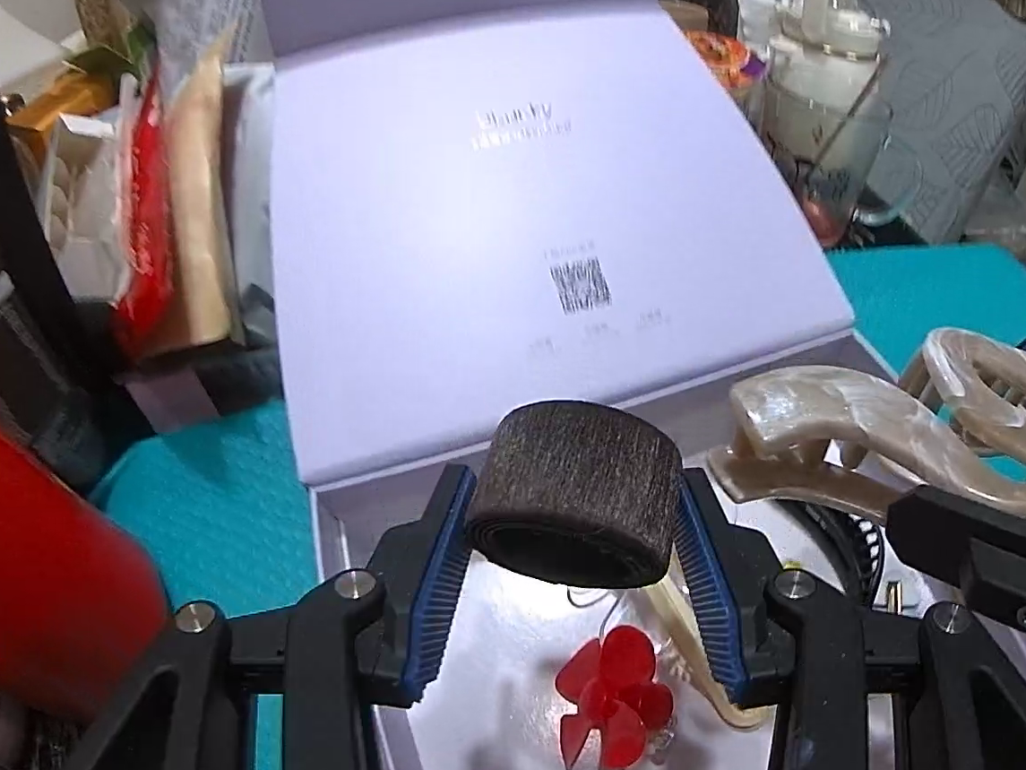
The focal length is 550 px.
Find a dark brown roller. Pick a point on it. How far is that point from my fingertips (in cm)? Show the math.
Where the fingertips would meet: pixel (567, 479), depth ≈ 13.1 cm
Dark brown roller: pixel (578, 488), depth ≈ 9.1 cm
Ahead = object depth − fingertip depth = 9.1 − 13.1 = -4.0 cm
Right of the fingertips ≈ 0.2 cm
Down from the fingertips ≈ -0.9 cm
Total distance = √(ahead² + right² + down²) = √((-4.0)² + 0.2² + (-0.9)²) = 4.1 cm
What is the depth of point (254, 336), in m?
0.233
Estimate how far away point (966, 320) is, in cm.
28.4
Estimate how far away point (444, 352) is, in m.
0.182
